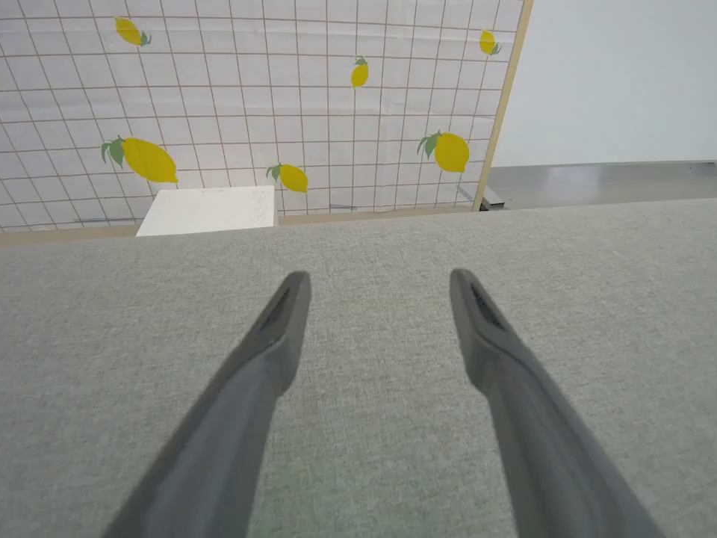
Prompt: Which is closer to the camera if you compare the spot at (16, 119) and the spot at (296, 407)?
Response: The closer one is the spot at (296, 407).

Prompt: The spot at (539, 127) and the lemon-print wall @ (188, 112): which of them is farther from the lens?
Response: I'd go with the spot at (539, 127).

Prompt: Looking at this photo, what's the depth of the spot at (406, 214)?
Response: I'd say 85cm.

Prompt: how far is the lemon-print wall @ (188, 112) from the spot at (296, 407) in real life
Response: Around 64cm, point to point.

